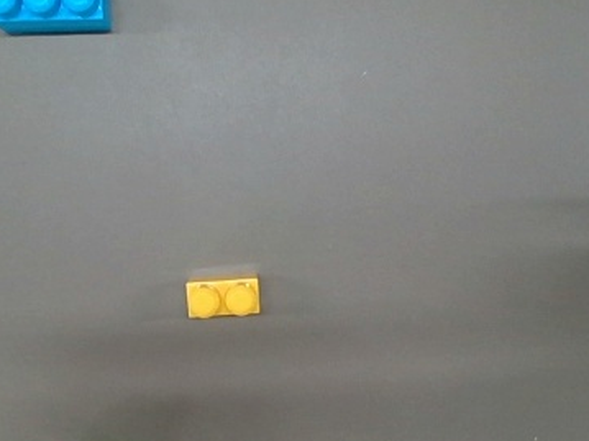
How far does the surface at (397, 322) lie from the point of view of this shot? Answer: about 59.8 cm
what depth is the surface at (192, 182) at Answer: about 57.2 cm
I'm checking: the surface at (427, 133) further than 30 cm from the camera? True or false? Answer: true
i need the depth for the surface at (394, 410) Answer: about 60.2 cm
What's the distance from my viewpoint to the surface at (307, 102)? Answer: about 57.8 cm
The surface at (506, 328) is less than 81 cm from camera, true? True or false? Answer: true
